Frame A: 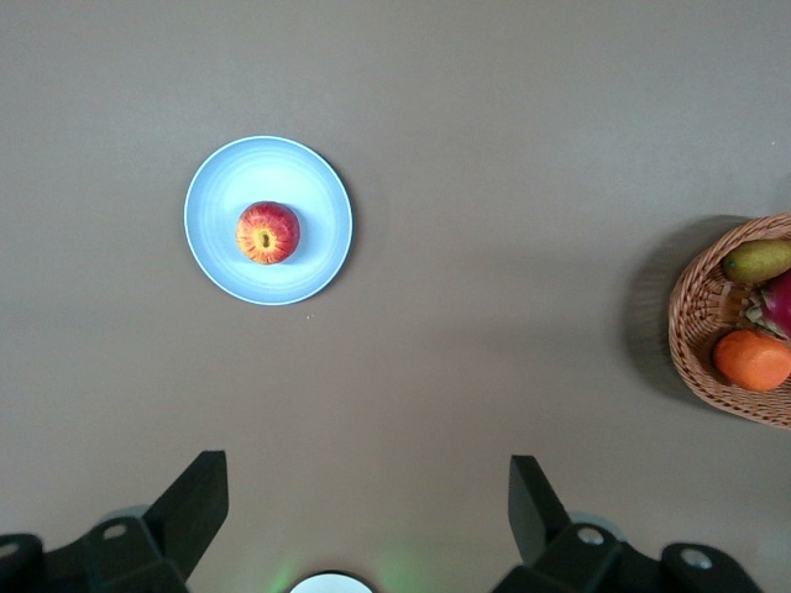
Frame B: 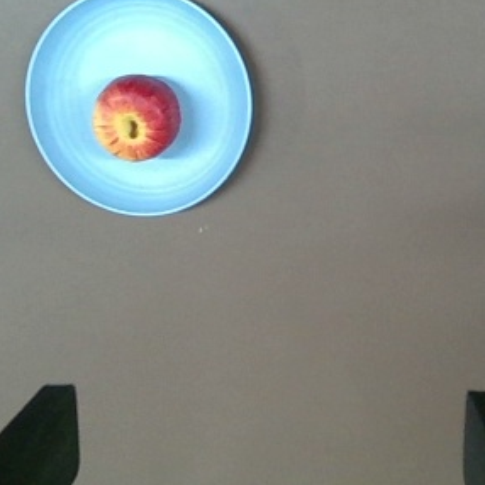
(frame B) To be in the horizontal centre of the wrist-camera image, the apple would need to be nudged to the right.
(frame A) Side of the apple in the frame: left.
